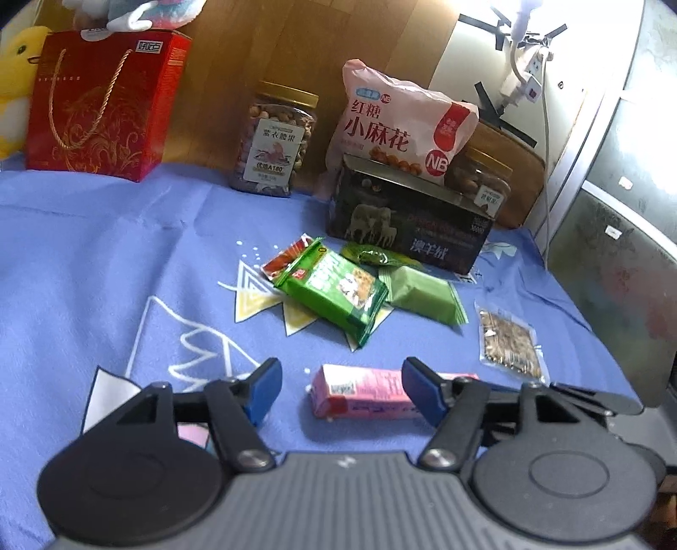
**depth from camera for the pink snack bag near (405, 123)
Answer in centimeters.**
42 cm

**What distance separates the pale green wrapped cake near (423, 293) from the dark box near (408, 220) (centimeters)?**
12 cm

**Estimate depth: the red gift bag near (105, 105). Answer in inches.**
10 in

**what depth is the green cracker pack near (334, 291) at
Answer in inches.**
9 in

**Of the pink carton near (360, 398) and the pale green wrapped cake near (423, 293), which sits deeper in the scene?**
the pale green wrapped cake

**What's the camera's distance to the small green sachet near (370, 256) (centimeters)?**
32 cm

